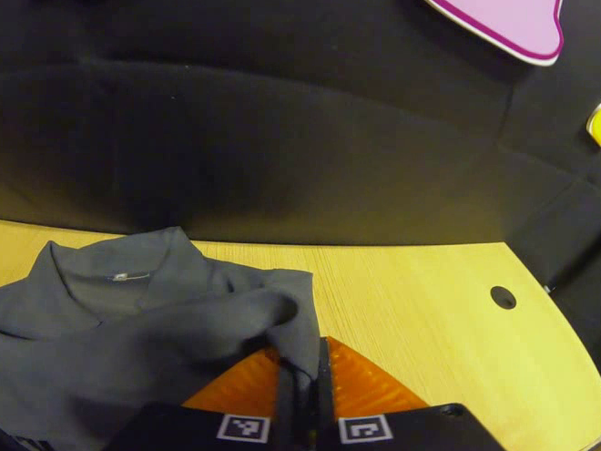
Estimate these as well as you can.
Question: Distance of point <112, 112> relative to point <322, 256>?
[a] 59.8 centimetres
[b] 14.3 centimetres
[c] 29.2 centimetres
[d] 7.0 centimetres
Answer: [c]

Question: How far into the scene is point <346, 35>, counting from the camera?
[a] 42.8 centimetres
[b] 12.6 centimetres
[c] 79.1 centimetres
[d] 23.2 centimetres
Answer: [b]

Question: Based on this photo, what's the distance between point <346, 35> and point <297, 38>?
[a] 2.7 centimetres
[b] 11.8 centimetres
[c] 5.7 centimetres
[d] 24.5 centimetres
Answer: [a]

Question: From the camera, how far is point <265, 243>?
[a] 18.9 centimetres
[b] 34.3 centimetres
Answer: [b]

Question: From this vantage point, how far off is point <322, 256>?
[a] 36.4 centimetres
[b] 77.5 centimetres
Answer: [a]

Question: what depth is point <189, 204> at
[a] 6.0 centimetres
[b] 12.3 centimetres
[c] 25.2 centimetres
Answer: [c]

